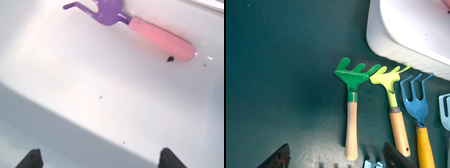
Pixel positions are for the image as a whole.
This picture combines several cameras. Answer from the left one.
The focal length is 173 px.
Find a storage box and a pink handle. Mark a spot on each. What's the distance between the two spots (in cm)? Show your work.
Storage box: pixel (76, 83), depth ≈ 26.0 cm
Pink handle: pixel (162, 40), depth ≈ 24.9 cm
Gap in the image plane ≈ 13.8 cm
Depth gap = 26.0 − 24.9 = 1.1 cm
Distance = √(gap in the image plane² + depth gap²) = √(13.8² + 1.1²) = 13.8 cm
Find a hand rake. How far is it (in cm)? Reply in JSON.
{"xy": [111, 6], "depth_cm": 25.5}
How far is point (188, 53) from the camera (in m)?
0.246
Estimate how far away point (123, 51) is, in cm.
27.4
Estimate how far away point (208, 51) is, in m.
0.252
